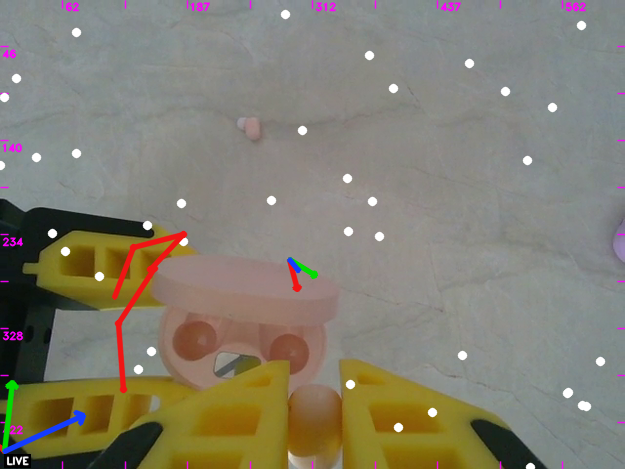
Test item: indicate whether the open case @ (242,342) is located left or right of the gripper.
Left.

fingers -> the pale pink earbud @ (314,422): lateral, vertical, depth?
0.0 centimetres right, then 0.1 centimetres down, then 1.1 centimetres back.

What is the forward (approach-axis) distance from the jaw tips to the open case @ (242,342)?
3.5 centimetres.

